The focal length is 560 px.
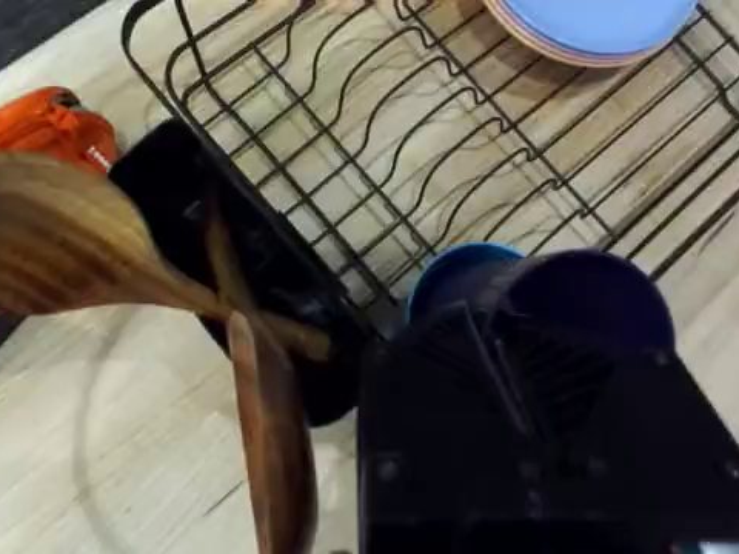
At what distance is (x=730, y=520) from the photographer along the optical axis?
10.6 centimetres

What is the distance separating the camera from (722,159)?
1.476ft

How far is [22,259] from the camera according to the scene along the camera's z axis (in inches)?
7.44

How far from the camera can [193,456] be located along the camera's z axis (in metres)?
0.349

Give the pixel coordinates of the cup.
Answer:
(538, 293)

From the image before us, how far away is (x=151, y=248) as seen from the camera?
0.671ft

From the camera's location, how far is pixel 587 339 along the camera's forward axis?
0.169 meters

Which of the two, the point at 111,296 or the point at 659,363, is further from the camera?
the point at 111,296

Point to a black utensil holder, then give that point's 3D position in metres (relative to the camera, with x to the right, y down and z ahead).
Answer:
[191, 202], at (-0.101, -0.042, 0.316)

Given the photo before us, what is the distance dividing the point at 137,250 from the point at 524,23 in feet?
0.993

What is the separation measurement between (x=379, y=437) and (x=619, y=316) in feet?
0.403

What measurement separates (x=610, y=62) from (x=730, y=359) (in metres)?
0.232

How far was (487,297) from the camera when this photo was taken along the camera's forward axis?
0.189 metres

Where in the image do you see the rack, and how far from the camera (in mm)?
(368,108), 408 mm

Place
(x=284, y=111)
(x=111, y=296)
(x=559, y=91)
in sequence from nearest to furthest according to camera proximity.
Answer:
(x=111, y=296) < (x=284, y=111) < (x=559, y=91)

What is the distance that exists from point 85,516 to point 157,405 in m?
0.076

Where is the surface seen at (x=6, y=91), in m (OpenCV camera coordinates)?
(-0.247, -0.126, 0.373)

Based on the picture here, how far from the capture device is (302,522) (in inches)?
5.57

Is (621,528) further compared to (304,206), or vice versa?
(304,206)

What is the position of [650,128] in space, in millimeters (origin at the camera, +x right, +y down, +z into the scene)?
(216, -114, 442)
